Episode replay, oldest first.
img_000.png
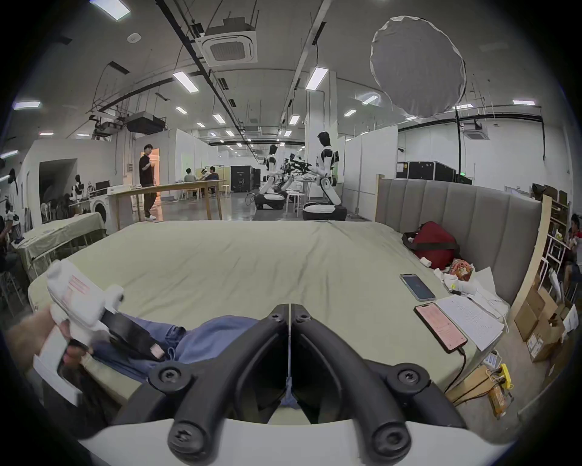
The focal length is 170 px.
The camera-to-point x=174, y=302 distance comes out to 1.1 ft.
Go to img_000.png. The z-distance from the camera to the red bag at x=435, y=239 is 1.8 ft.
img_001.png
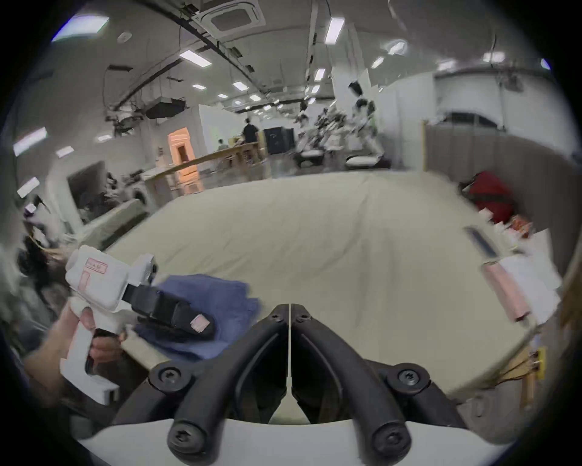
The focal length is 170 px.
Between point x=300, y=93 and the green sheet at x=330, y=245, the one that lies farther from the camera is point x=300, y=93.
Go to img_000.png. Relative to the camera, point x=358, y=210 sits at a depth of 11.3 ft.
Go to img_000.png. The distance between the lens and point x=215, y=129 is 22.2 ft.
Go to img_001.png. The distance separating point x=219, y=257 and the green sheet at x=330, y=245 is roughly 0.9 ft.
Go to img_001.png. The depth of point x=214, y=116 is 19.3 ft.
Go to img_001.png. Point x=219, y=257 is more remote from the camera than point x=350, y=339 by 0.7 ft.
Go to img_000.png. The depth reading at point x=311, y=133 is 17.7 ft.
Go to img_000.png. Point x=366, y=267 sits 1.9 ft from the camera.
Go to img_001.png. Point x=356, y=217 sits 1.6 ft from the camera.
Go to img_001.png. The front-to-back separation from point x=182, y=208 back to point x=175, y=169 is 2.9 ft.
